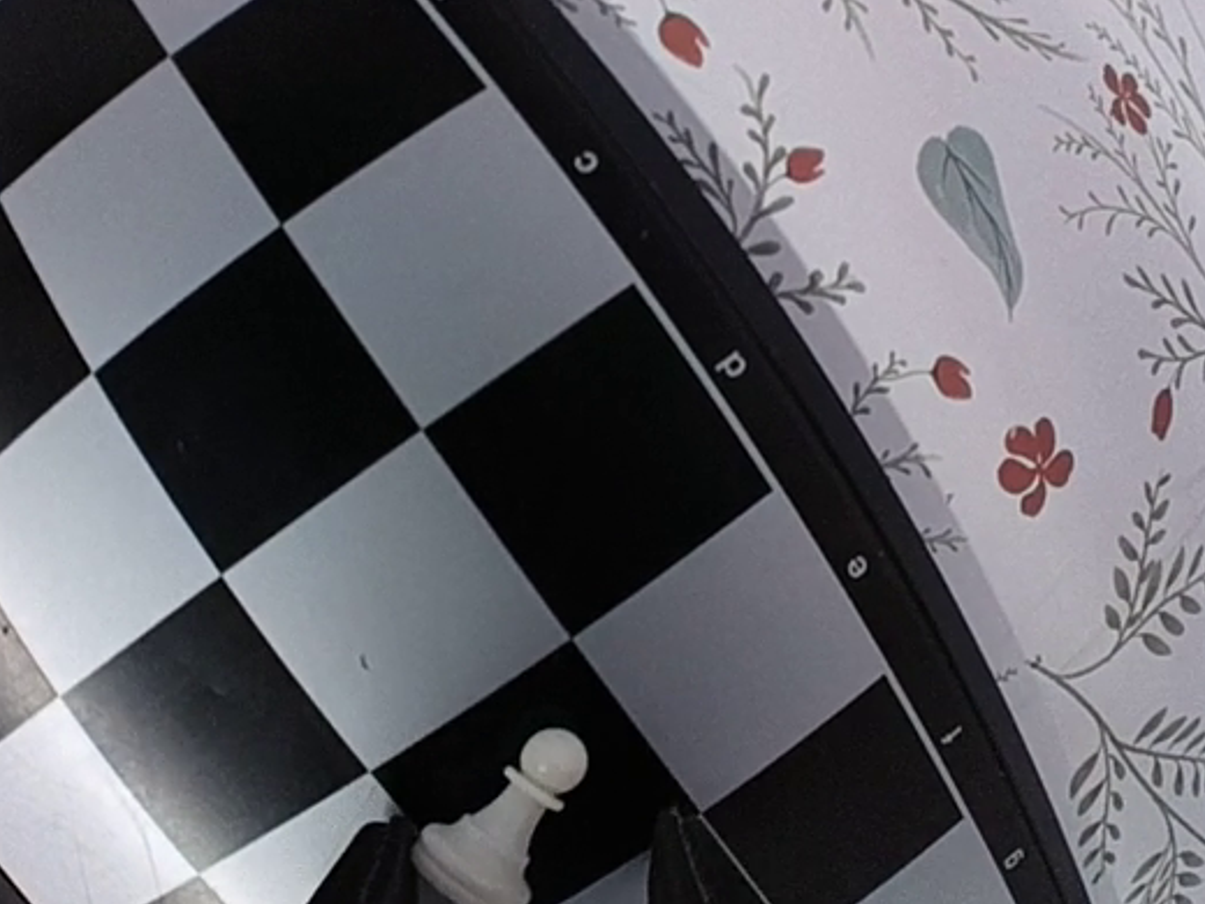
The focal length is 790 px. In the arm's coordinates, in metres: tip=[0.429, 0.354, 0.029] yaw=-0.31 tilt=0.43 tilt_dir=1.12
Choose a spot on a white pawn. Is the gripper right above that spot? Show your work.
White pawn: pixel (473, 858)
Spot straight below the gripper: (530, 849)
Gap right in the picture ≈ -0.007 m
Gap up in the picture ≈ 0.000 m
Picture right, in the arm's axes = (cos(yaw), sin(yaw)) = (cos(-0.31), sin(-0.31)) = (0.952, -0.305)
Picture up, in the arm's axes = (-sin(yaw), cos(yaw)) = (0.305, 0.952)
Move = gap right × picture right + gap up × picture up = -0.007 × (0.952, -0.305) + 0.000 × (0.305, 0.952) = (-0.007, 0.002) m
New position = tip + move = (0.429, 0.354) + (-0.007, 0.002) = (0.422, 0.356) m
Distance to move = √((-0.007)² + 0.002²) = 0.007 m
Lined up (within 0.02 m)? 0.007 < 0.02, so yes
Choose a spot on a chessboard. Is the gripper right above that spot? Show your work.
Chessboard: pixel (276, 429)
Spot straight below the gripper: (530, 849)
Gap right in the picture ≈ -0.029 m
Gap up in the picture ≈ 0.056 m
Picture right, in the arm's axes = (cos(yaw), sin(yaw)) = (cos(-0.31), sin(-0.31)) = (0.952, -0.305)
Picture up, in the arm's axes = (-sin(yaw), cos(yaw)) = (0.305, 0.952)
Move = gap right × picture right + gap up × picture up = -0.029 × (0.952, -0.305) + 0.056 × (0.305, 0.952) = (-0.011, 0.062) m
New position = tip + move = (0.429, 0.354) + (-0.011, 0.062) = (0.418, 0.416) m
Distance to move = √((-0.011)² + 0.062²) = 0.063 m
Lined up (within 0.02 m)? 0.063 ≥ 0.02, so no
